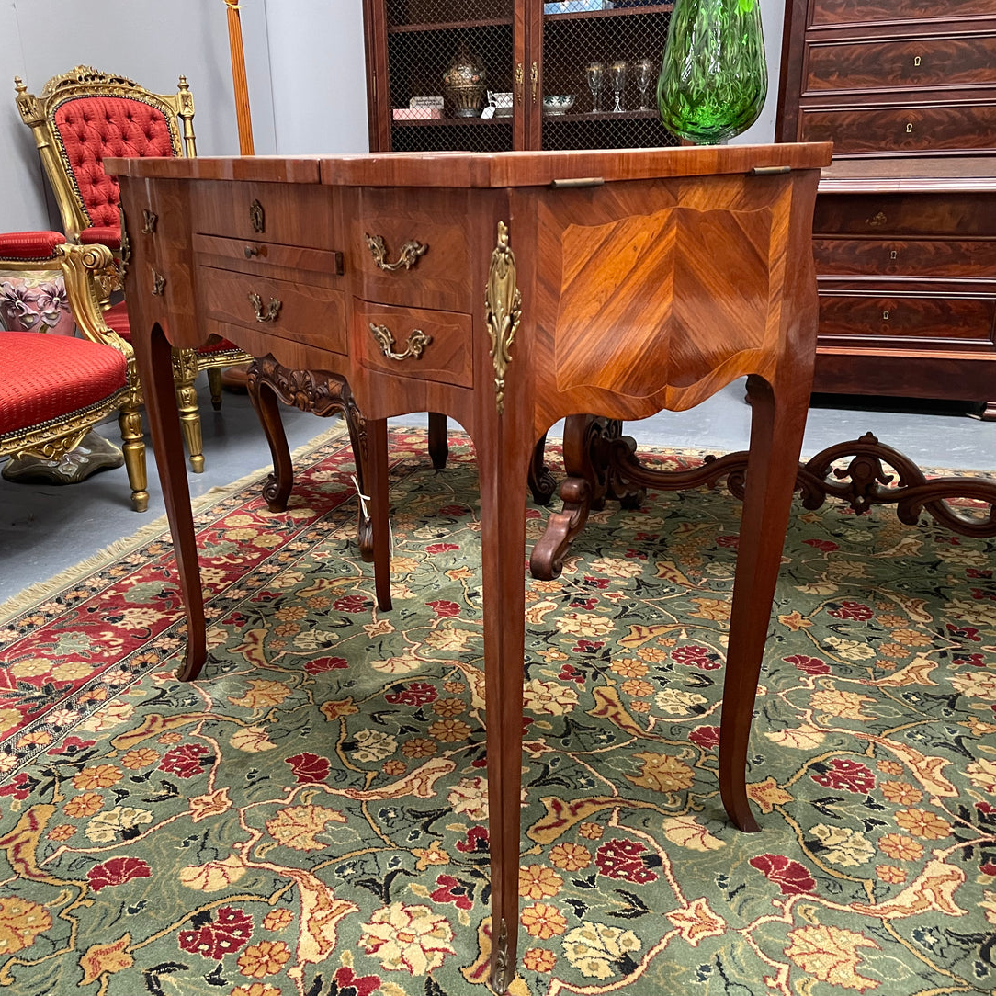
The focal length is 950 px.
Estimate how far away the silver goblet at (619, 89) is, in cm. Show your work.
Opposite edges: (618, 60), (618, 112)
Actual span ≈ 23.1 cm
Span in pixels = 112 − 60 = 52 px
Distance from the camera = focal length × actual span ÷ span in pixels = 950 × 23.1 ÷ 52 = 422.0 cm
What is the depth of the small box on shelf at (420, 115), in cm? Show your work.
Opposite edges: (392, 115), (443, 113)
Actual span ≈ 24.0 cm
Span in pixels = √((443 − 392)² + (115 − 113)²) = 51 px
Distance from the camera = focal length × actual span ÷ span in pixels = 950 × 24.0 ÷ 51 = 447.1 cm
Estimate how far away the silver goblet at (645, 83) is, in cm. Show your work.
Opposite edges: (644, 57), (650, 110)
Actual span ≈ 23.4 cm
Span in pixels = √((650 − 644)² + (110 − 57)²) = 53 px
Distance from the camera = focal length × actual span ÷ span in pixels = 950 × 23.4 ÷ 53 = 419.4 cm
